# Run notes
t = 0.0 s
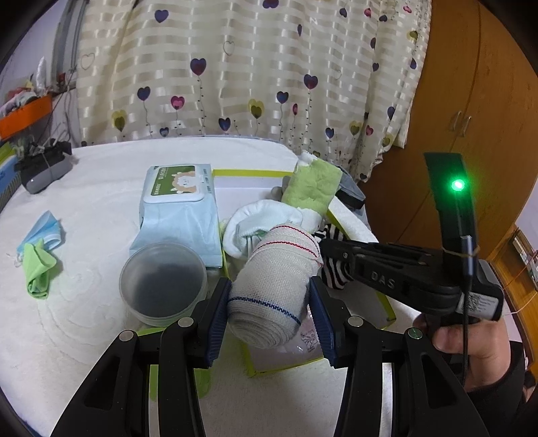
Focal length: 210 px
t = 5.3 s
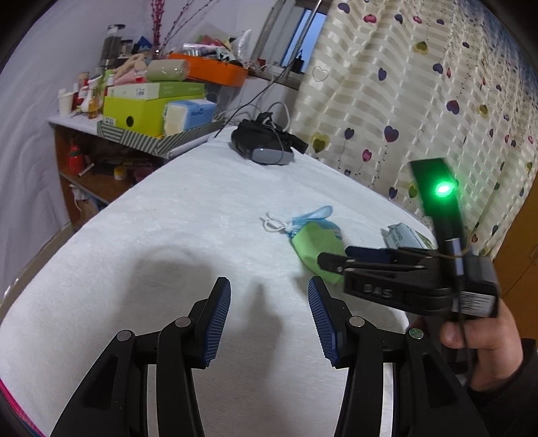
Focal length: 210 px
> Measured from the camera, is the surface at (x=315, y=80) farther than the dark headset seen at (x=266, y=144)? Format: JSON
{"answer": true}
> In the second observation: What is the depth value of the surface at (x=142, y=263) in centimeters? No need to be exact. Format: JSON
{"answer_cm": 17}
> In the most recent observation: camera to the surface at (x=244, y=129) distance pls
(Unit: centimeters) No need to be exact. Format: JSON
{"answer_cm": 40}
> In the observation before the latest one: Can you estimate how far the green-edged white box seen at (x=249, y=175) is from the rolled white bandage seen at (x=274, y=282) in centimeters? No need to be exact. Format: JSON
{"answer_cm": 25}
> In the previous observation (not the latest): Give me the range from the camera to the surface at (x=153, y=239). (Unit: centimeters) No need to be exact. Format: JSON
{"answer_cm": 17}
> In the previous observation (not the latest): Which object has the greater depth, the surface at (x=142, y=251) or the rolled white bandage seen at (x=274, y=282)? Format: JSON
{"answer": "surface at (x=142, y=251)"}
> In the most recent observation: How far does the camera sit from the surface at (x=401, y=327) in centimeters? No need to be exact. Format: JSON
{"answer_cm": 22}
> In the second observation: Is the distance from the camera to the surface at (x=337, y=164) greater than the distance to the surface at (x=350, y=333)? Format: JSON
{"answer": true}
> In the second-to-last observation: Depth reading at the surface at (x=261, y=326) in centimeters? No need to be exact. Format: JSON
{"answer_cm": 9}
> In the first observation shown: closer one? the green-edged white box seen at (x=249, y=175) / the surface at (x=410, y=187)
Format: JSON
{"answer": "green-edged white box seen at (x=249, y=175)"}
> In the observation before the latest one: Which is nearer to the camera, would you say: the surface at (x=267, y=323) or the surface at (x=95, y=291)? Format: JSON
{"answer": "surface at (x=267, y=323)"}
